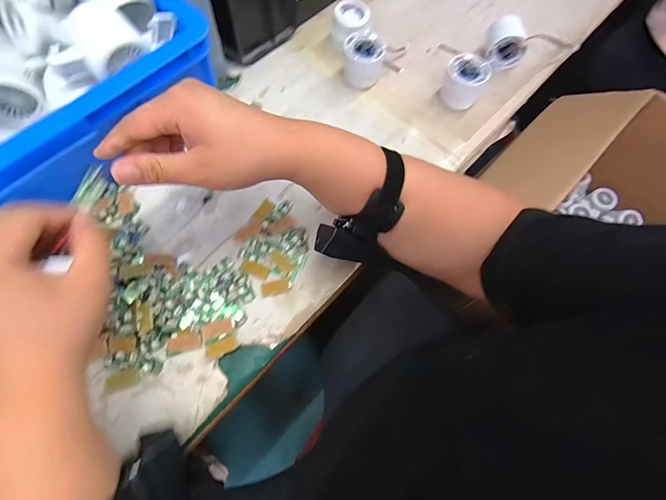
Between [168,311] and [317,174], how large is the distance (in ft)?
0.67

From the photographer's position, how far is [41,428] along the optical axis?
22.1cm

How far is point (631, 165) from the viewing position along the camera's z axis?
0.86 meters

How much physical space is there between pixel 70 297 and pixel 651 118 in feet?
3.37

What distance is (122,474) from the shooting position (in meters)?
0.27

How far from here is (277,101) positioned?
478mm

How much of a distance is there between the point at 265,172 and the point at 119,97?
17.2 centimetres

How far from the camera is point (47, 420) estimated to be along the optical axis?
223 mm

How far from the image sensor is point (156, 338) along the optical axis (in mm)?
354

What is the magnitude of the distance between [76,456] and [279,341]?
17.8 centimetres

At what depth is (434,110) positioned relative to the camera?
48.3cm

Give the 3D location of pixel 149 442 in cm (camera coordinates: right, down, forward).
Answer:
(-14.7, 15.4, 28.4)

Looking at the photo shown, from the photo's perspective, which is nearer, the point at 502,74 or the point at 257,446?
the point at 502,74

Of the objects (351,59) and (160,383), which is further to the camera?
(351,59)

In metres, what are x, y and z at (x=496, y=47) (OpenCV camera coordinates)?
(0.230, -0.285, 0.500)

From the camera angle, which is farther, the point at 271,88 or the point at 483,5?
the point at 483,5

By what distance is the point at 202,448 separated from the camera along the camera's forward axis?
894 mm

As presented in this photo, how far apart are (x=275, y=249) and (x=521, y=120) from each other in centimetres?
117.1

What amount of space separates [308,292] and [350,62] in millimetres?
303

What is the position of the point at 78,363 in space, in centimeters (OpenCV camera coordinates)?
(-17.2, 7.7, 23.9)

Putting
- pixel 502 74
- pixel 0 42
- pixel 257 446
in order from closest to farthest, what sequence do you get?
pixel 0 42, pixel 502 74, pixel 257 446

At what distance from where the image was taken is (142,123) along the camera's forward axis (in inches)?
10.34

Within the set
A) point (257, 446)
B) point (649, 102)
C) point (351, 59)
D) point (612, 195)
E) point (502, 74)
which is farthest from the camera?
point (257, 446)
